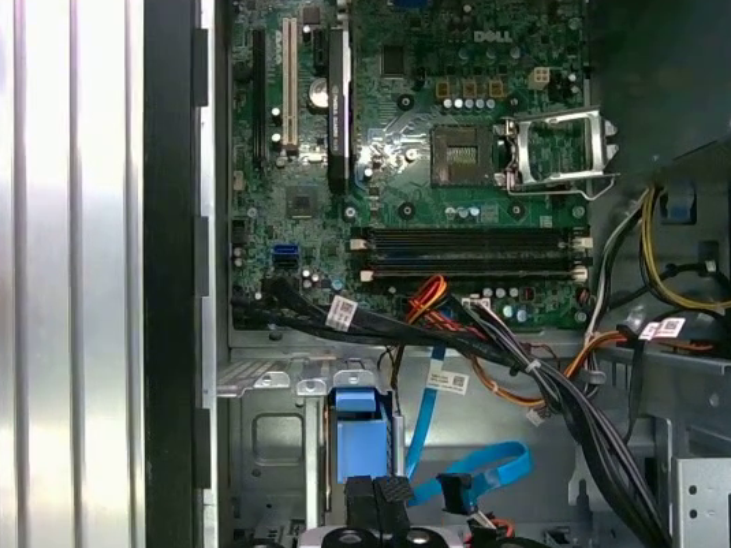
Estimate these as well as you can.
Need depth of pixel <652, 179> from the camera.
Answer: about 35.1 cm
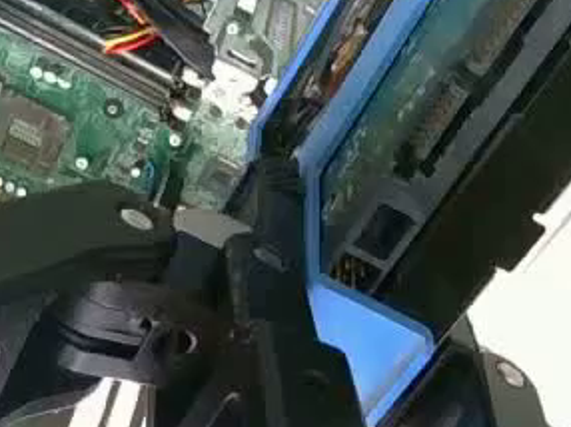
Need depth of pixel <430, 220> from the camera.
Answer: about 12.0 cm
